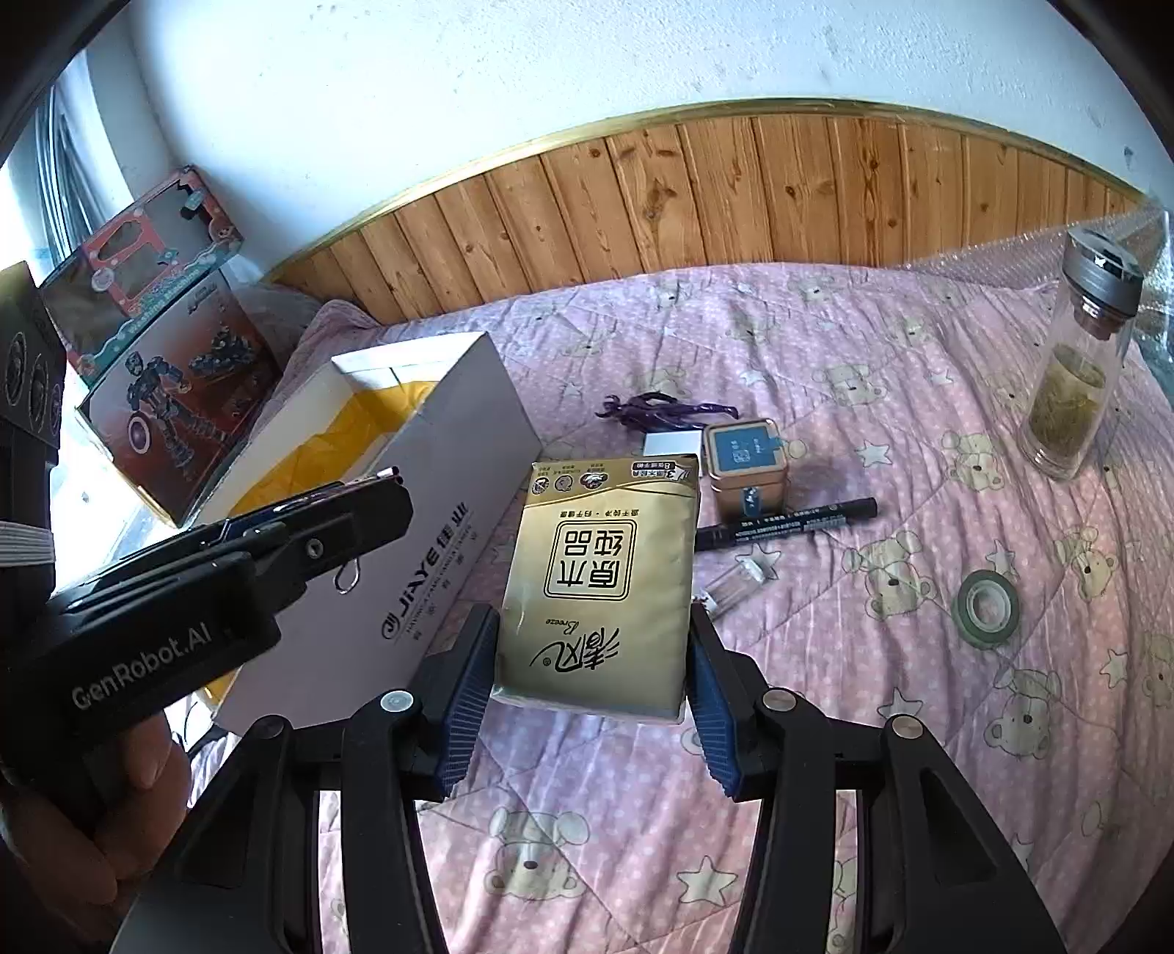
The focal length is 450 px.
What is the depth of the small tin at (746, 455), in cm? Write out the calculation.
True size ~ 6.1 cm
Edges: (740, 421), (757, 517)
Size in the image = sqrt((757 - 740)**2 + (517 - 421)**2) = 97 px
Depth = focal length * true size / size in the image = 450 * 6.1 / 97 = 28.3 cm
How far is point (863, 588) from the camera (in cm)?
22.7
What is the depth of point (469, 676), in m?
0.088
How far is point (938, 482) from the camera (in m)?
0.248
